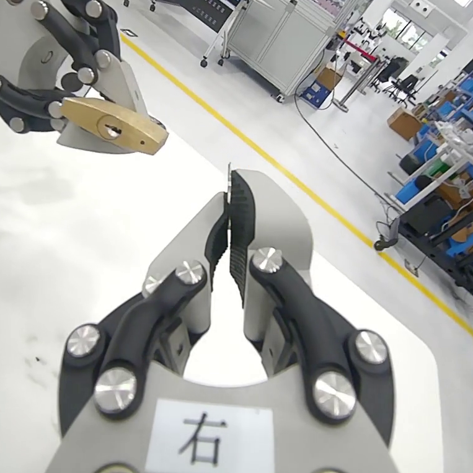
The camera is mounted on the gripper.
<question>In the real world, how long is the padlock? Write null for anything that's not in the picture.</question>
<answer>0.054 meters.</answer>
